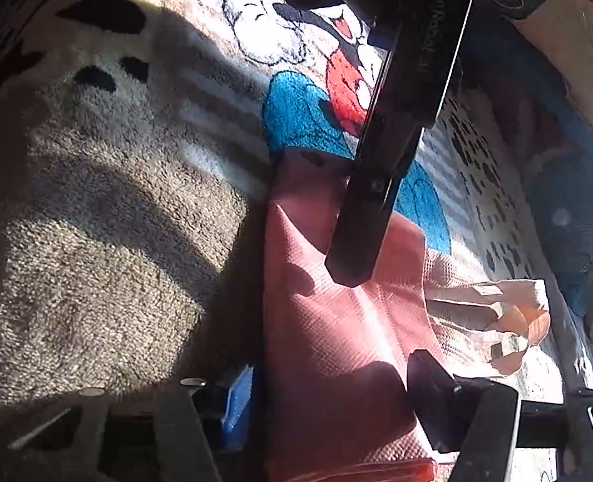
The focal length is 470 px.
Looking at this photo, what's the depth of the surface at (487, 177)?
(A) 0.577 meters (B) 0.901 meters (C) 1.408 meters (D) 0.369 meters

A

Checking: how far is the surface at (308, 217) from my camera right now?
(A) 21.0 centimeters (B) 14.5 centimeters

A

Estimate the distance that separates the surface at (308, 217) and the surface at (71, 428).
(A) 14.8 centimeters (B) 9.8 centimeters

A

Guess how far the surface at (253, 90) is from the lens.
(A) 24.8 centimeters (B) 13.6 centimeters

A

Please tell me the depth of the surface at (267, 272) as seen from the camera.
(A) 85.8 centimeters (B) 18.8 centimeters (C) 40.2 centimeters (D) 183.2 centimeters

B

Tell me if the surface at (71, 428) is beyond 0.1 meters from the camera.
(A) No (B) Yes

A

